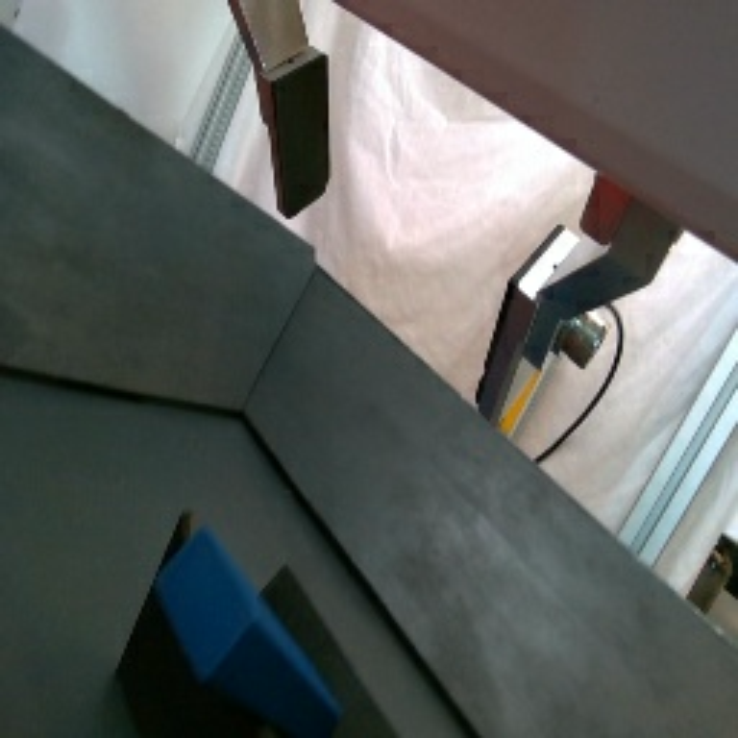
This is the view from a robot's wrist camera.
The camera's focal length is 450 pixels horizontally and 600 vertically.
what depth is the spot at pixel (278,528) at 40 cm
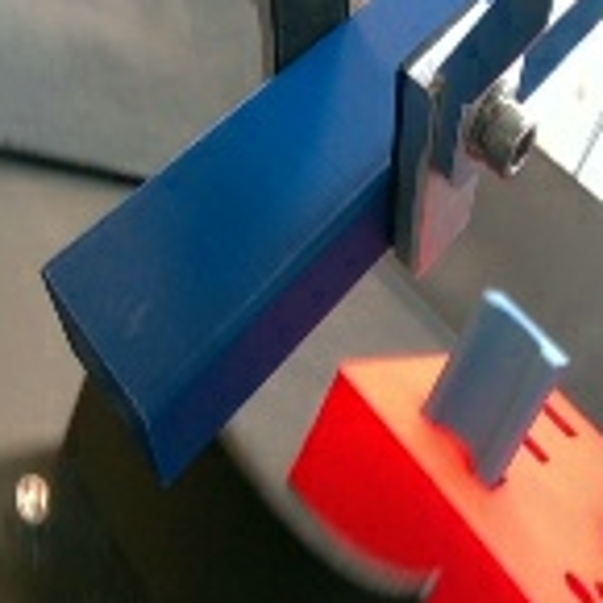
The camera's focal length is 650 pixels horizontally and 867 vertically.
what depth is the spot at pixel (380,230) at 13 cm
